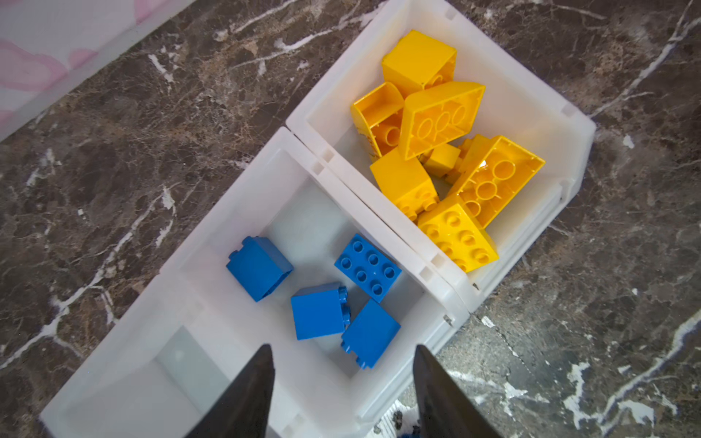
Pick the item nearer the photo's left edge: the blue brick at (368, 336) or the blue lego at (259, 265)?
the blue lego
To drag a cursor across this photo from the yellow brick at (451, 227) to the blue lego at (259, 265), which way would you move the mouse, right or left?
left
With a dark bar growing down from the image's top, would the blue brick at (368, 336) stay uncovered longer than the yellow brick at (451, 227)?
yes
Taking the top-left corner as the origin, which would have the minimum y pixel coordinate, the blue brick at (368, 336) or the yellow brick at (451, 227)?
the yellow brick
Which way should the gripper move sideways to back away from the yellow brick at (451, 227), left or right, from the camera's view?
left
